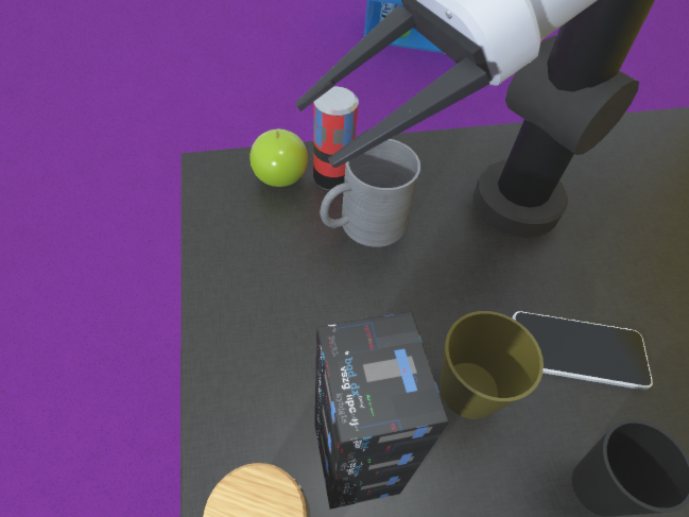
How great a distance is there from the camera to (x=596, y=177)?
727 mm

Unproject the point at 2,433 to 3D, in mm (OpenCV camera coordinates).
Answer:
(-804, 411, 1181)

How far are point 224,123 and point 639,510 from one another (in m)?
1.753

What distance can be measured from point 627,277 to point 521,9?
476mm

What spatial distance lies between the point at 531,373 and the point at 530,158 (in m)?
0.253

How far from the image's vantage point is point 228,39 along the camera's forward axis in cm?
218.4

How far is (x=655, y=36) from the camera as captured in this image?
2377 millimetres

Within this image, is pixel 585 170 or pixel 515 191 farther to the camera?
pixel 585 170

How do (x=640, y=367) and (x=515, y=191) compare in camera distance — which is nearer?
(x=640, y=367)

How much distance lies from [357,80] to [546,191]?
1594 mm

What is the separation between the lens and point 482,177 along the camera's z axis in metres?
0.666

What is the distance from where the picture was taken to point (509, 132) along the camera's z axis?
776 mm

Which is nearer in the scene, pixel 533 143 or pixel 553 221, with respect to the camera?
pixel 533 143

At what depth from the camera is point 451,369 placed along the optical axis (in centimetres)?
44.8

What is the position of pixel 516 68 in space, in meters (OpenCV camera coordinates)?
(0.096, -0.107, 0.281)

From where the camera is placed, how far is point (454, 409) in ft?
1.665

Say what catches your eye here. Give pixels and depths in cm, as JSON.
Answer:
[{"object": "box", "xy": [374, 407], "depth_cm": 30.4}, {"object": "phone", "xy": [589, 350], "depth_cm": 55.6}, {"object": "cup", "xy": [488, 364], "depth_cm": 53.2}]

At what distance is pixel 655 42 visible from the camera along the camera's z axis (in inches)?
92.26
